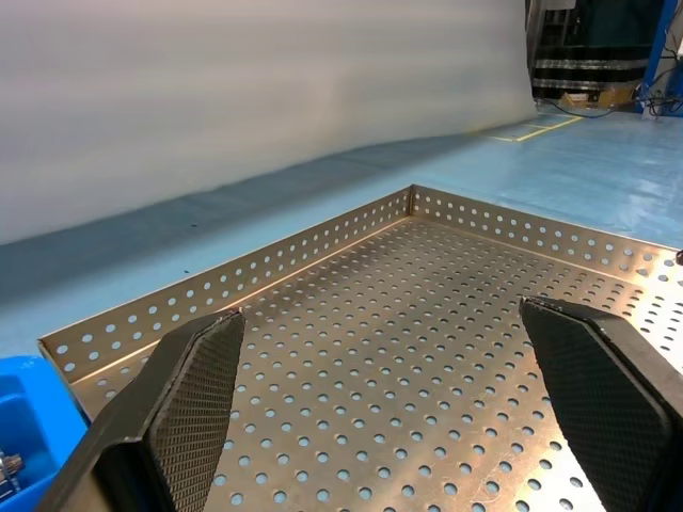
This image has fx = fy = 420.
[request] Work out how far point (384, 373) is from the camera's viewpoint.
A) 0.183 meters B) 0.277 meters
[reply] B)
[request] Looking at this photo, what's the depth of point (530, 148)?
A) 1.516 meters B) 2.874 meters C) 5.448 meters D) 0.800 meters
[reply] D)
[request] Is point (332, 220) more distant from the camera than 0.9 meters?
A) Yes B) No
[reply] B)
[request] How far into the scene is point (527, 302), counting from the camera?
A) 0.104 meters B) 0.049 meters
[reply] A)
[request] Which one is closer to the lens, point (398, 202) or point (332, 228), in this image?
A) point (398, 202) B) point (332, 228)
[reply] B)
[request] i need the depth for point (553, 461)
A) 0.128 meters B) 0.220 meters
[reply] B)
